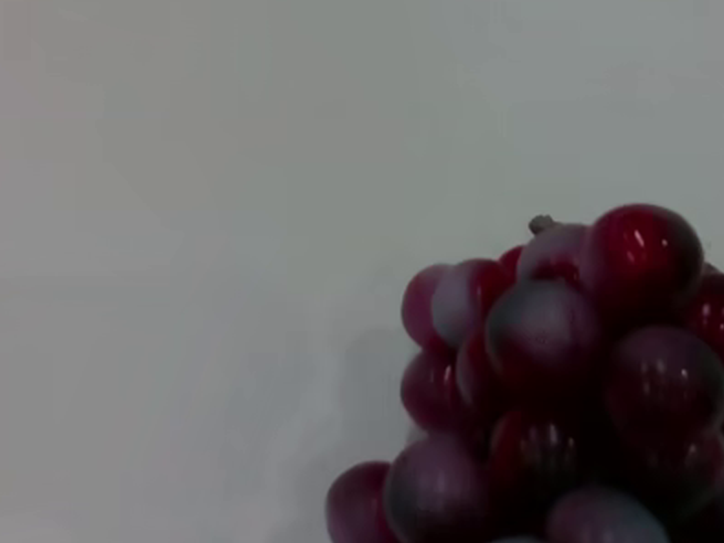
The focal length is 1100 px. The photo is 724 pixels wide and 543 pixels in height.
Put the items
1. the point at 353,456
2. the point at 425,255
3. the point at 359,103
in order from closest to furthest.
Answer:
the point at 353,456
the point at 425,255
the point at 359,103

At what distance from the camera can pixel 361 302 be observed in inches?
10.98

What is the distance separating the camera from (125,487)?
0.244 m

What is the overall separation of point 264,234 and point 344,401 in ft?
0.185

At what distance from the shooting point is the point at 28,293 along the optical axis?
0.914ft

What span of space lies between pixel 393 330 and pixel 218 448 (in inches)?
2.07

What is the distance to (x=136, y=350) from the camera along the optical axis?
0.880 feet

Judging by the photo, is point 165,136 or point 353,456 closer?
point 353,456

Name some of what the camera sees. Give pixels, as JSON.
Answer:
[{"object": "grape", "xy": [580, 447]}]

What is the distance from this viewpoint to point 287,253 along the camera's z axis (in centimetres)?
28.9

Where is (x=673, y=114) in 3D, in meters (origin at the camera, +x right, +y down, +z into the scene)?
(0.090, -0.046, 0.326)

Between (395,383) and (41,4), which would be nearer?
(395,383)

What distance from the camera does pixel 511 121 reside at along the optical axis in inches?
12.72

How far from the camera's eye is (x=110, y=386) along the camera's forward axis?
0.261 m

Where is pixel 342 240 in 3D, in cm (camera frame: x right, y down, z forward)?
(-0.5, -0.8, 29.2)

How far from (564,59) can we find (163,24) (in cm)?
12.7

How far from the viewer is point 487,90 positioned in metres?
0.332

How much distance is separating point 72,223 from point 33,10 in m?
0.100
